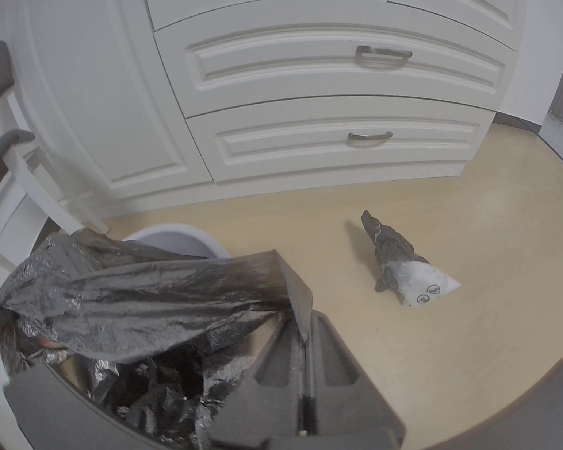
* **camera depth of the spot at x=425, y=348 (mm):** 255
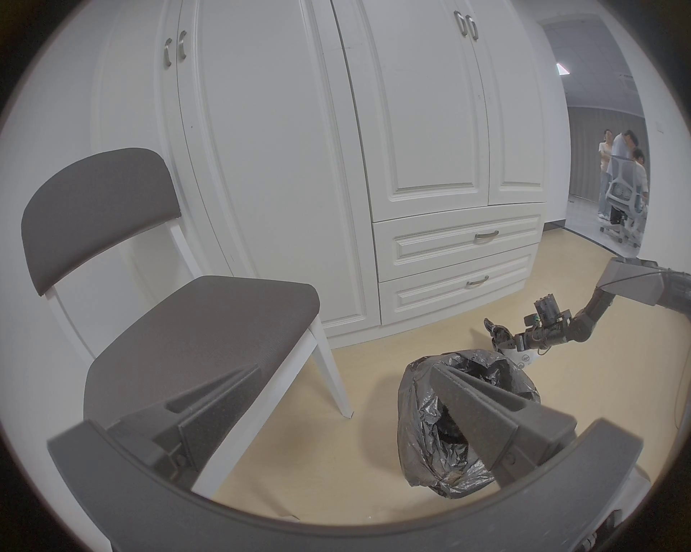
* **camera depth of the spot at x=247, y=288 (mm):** 290
